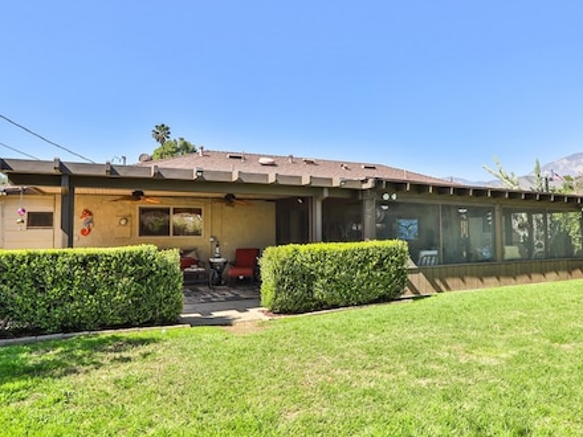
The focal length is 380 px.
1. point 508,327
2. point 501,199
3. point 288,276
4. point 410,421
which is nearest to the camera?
point 410,421

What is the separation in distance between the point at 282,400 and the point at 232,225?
9370 mm

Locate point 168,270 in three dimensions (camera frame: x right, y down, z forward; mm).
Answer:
(-2038, 873, 6562)

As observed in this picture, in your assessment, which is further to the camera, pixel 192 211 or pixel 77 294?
pixel 192 211

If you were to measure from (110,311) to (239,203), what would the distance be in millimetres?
6696

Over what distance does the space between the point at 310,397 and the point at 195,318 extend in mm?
4170

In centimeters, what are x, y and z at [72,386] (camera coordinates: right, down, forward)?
(-208, 159, 381)

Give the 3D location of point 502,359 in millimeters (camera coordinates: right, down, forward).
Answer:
(2460, 1637, 4343)

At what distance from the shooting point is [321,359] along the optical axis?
177 inches

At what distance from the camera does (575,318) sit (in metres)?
6.25

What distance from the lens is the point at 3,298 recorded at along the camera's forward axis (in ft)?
18.7

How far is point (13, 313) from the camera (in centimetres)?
576

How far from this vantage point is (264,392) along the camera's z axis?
11.7 ft

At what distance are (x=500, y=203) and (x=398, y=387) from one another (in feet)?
30.1

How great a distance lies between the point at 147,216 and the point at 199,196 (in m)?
1.74

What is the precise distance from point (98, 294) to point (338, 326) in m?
3.75

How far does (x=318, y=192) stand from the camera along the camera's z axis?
9.01 m

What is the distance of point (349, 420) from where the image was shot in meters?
2.99

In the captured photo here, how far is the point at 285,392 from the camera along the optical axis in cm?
355

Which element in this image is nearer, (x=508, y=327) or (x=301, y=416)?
(x=301, y=416)

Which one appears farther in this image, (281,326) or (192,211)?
(192,211)

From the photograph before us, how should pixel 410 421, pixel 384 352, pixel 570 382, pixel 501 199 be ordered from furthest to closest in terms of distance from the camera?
1. pixel 501 199
2. pixel 384 352
3. pixel 570 382
4. pixel 410 421

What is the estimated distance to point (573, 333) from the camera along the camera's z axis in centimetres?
537
